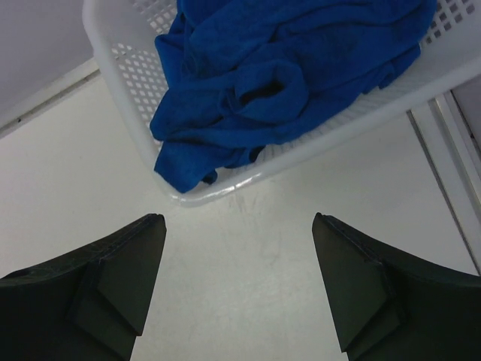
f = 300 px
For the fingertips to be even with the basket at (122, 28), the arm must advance 27.5 cm.
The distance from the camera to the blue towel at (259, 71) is 28.1 cm.
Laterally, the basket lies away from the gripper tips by 13.3 cm to the left.
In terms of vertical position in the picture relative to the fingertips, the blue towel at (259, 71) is further up.
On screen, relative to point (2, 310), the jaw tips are higher.
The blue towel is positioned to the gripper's right.
